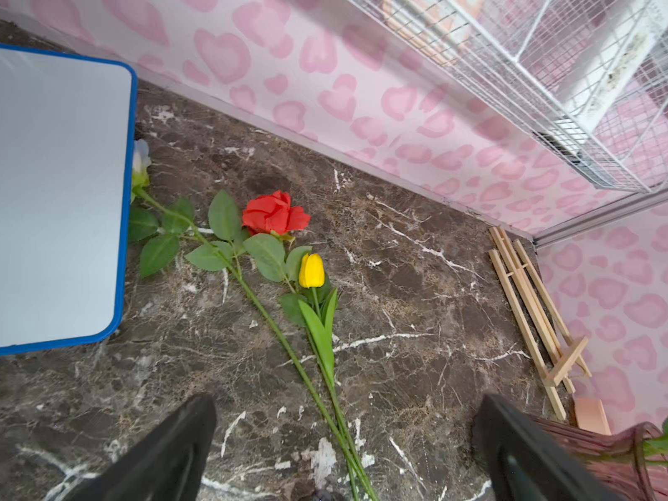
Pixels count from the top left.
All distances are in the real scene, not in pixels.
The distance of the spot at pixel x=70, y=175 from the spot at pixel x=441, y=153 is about fifty-five centimetres.
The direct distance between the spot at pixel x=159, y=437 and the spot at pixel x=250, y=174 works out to thirty-nine centimetres.
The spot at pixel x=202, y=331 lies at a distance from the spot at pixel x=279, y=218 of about fifteen centimetres.
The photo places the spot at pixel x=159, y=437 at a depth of seven centimetres.
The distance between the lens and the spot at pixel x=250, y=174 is forty-two centimetres.
